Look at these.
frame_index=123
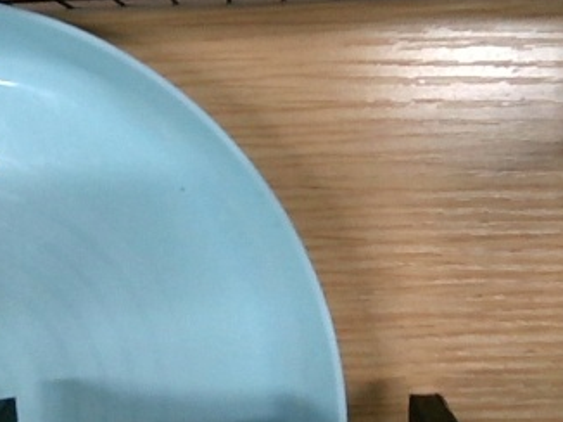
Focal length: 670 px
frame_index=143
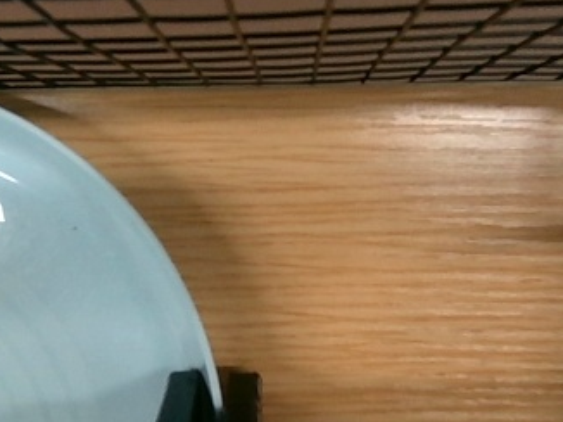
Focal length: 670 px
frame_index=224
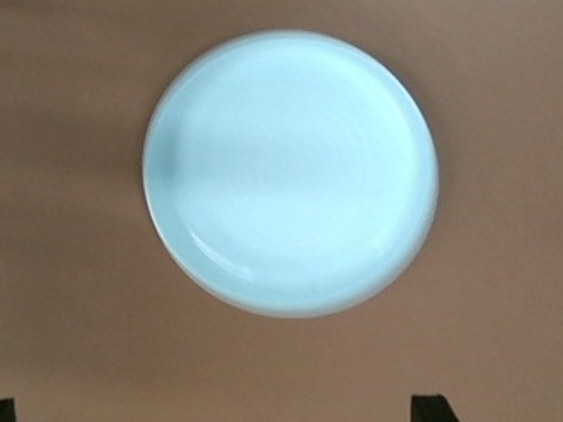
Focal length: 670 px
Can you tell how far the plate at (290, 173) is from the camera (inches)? From the lens, the plate at (290, 173) is about 17.2 in away.
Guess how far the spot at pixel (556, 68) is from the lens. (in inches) Along the camera's viewing axis, the spot at pixel (556, 68) is 16.1 in out.
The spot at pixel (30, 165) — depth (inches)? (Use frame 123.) The range from the camera to the spot at pixel (30, 165) is 6.0 in.
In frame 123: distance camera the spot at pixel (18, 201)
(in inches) From where the picture was taken, the spot at pixel (18, 201) is about 6.0 in away.
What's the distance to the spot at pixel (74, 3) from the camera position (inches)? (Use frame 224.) The spot at pixel (74, 3) has a depth from the camera of 15.9 in.
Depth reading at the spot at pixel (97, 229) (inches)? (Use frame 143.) The distance between the lens and the spot at pixel (97, 229) is 6.1 in.
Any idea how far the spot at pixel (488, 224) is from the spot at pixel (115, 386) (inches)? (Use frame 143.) The Euclidean distance from the spot at pixel (488, 224) to the spot at pixel (115, 386) measures 3.9 in.
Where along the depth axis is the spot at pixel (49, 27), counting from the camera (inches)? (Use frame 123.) From the look of it, the spot at pixel (49, 27) is 5.3 in from the camera.
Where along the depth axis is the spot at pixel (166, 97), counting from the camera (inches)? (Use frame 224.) Seen from the camera, the spot at pixel (166, 97) lies at a depth of 16.4 in.
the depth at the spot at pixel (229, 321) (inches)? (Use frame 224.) From the lens, the spot at pixel (229, 321) is about 18.9 in away.
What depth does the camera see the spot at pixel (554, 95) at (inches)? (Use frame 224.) The depth at the spot at pixel (554, 95) is 16.4 in.
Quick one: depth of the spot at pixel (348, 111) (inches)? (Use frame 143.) The range from the camera to the spot at pixel (348, 111) is 6.4 in.
